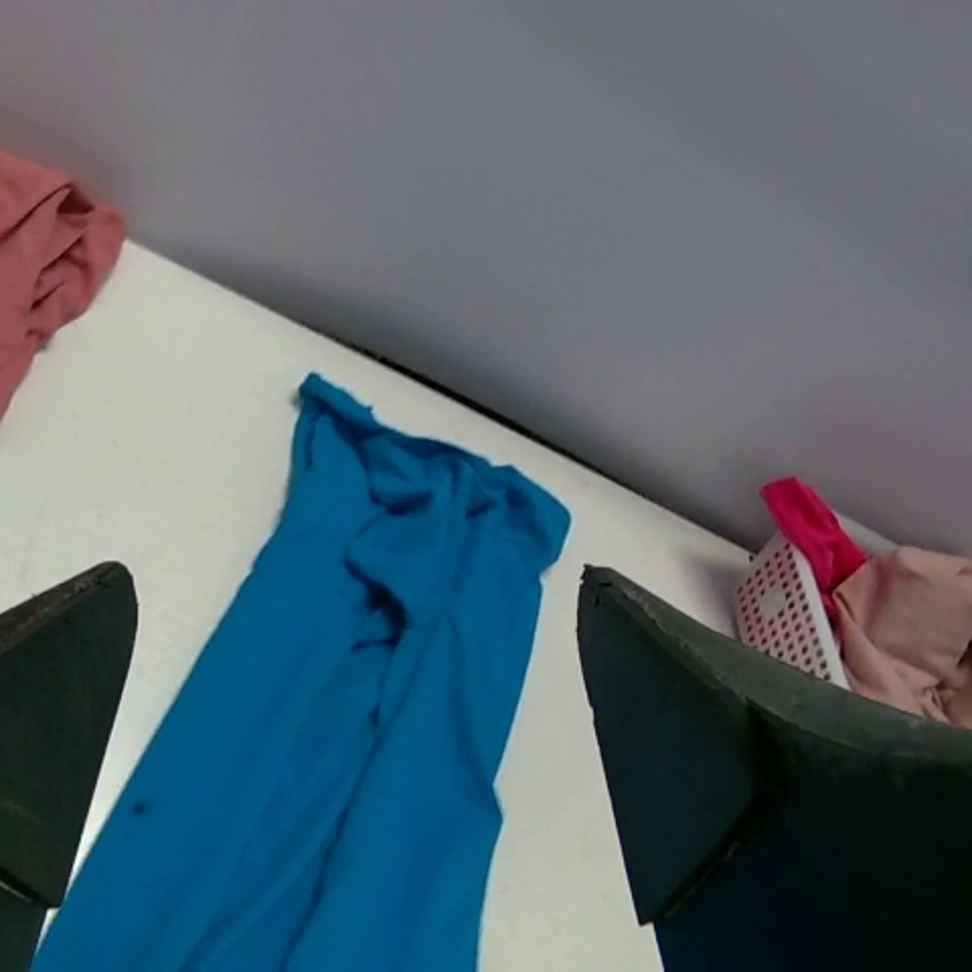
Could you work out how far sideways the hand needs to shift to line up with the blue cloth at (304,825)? 0.037 meters left
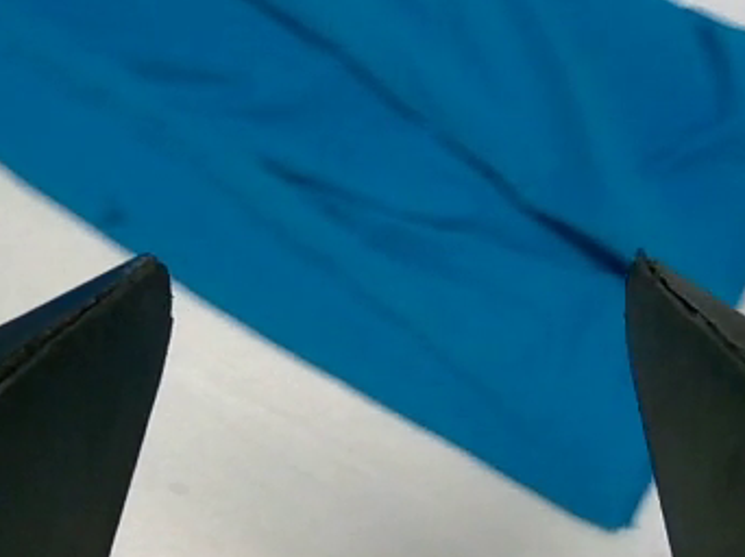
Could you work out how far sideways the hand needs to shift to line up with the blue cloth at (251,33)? 0.078 meters left
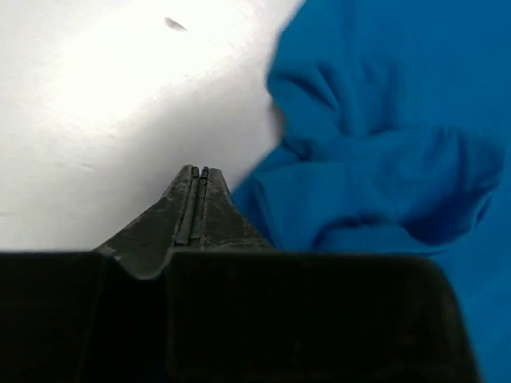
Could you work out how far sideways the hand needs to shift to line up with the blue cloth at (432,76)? 0.116 meters right
